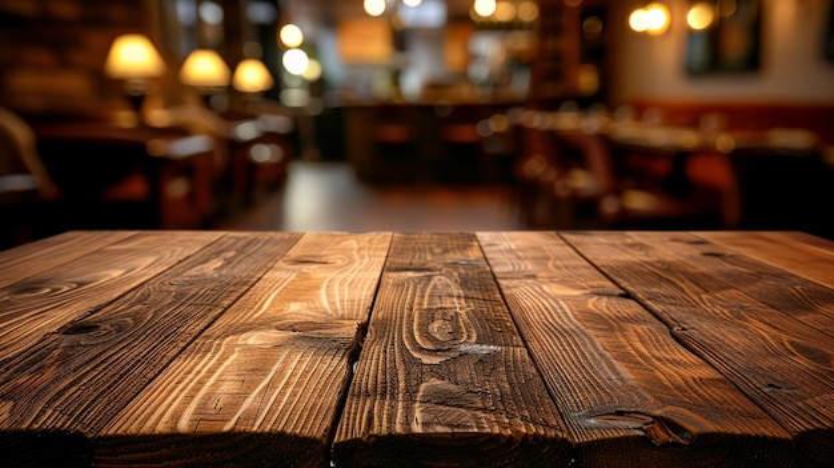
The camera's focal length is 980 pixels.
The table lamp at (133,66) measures 0.3 m across.
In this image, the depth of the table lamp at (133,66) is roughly 5.0 m.
